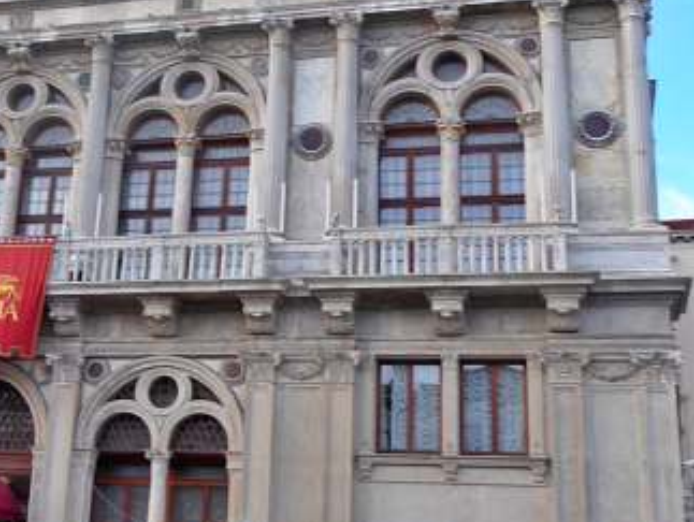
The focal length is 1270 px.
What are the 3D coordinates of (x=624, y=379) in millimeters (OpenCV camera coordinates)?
(3629, 1556, 17794)

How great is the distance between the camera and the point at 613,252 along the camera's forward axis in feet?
60.2

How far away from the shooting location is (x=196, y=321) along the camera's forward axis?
1893 centimetres

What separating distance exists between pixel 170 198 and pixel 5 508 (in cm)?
551

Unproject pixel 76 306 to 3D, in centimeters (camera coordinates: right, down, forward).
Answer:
(-411, 70, 1904)

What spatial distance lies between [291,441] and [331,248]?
284 cm

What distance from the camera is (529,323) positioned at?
59.8 ft

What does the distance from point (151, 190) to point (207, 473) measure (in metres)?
4.77

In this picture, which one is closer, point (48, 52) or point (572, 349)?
point (572, 349)

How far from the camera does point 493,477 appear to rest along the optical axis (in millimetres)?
17762

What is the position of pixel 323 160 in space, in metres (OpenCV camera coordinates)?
(-0.37, -1.56, 19.72)

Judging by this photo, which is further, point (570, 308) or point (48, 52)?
point (48, 52)

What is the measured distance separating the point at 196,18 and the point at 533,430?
8457 millimetres

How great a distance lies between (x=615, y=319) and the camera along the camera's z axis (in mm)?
18001

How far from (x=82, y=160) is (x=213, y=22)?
3.12 meters

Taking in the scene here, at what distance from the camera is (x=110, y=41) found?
20.8 m

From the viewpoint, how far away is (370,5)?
2015 centimetres

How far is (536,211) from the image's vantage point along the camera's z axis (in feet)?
62.7

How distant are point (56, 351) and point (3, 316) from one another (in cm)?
98

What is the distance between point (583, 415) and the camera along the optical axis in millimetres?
17633
